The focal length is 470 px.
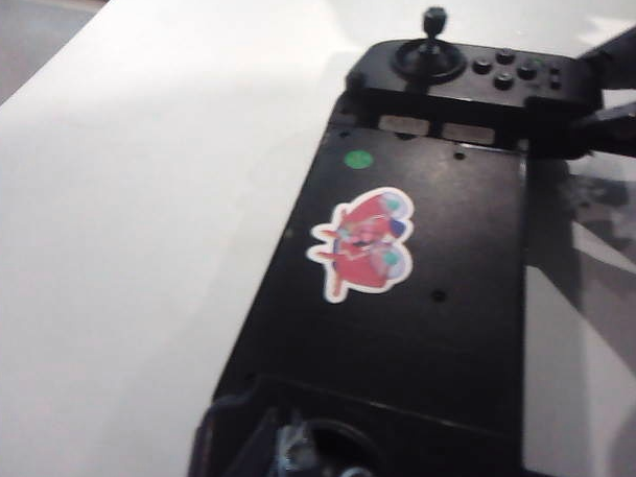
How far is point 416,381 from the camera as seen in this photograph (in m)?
0.128

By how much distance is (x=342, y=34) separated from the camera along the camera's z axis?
289mm

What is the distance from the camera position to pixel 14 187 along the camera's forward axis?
0.673 feet

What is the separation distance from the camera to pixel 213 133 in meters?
0.231

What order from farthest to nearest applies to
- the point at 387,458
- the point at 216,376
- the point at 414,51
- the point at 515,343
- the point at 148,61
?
the point at 148,61 > the point at 414,51 > the point at 216,376 > the point at 515,343 > the point at 387,458

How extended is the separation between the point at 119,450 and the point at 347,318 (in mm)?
79

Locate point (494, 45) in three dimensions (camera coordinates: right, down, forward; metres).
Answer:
(0.109, -0.120, 0.293)

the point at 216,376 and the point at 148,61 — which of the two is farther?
the point at 148,61

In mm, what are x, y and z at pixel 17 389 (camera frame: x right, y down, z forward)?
(-96, 48, 154)

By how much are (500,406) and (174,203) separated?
0.148 meters

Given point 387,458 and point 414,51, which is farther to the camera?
point 414,51

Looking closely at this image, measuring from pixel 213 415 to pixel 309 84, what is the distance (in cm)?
19.3

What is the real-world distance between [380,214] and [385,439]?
7.9 centimetres

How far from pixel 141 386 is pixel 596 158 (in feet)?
0.753

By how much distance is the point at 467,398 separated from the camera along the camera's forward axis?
0.411 ft

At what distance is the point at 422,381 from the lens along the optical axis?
0.128 m

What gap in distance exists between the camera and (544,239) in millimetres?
201

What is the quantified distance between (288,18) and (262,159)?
0.411 ft

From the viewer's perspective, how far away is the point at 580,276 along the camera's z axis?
19.1 cm

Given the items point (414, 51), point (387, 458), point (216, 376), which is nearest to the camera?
point (387, 458)

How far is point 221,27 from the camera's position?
287 mm

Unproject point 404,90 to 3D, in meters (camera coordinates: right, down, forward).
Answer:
(0.036, -0.062, 0.197)

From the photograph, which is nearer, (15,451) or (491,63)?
(15,451)
